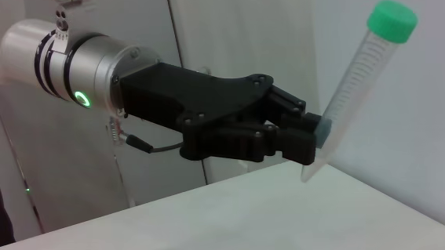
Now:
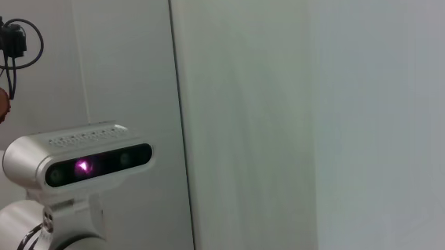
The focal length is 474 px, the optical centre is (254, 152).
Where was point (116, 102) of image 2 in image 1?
[102, 3]
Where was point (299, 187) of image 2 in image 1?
[298, 67]
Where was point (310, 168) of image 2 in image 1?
[308, 44]
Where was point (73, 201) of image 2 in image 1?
[81, 0]
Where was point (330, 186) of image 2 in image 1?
[329, 44]
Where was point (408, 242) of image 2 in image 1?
[408, 82]
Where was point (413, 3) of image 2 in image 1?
out of view
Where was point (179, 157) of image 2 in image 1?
[174, 57]
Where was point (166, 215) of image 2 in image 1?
hidden
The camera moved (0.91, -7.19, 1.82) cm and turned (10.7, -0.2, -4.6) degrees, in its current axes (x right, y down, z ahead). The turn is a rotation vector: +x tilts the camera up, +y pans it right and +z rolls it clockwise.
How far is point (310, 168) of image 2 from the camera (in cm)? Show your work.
In image 1: (308, 44)
Lens distortion: small
Corrected for the turn = (308, 44) rotated by (-10.7, 0.2, 4.6) degrees = (313, 139)
Disparity in y = 139 - 168 = -29 px
Pixels from centre = 139 - 152 = -13 px
Depth = (focal length · move down - pixels from centre · move ahead) / disparity = (474 · (-7.19) - (-13) · 1.82) / (-29) = (-3408.06 - (-23.66)) / (-29) = -3384.4 / (-29) = 116.7 cm
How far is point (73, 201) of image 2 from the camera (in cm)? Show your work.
In image 1: (81, 0)
Lens distortion: small
Corrected for the turn = (81, 0) rotated by (-10.7, 0.2, 4.6) degrees = (99, 81)
Disparity in y = 81 - 201 = -120 px
Pixels from centre = 81 - 152 = -71 px
Depth = (focal length · move down - pixels from centre · move ahead) / disparity = (474 · (-7.19) - (-71) · 1.82) / (-120) = (-3408.06 - (-129.22)) / (-120) = -3278.84 / (-120) = 27.3 cm
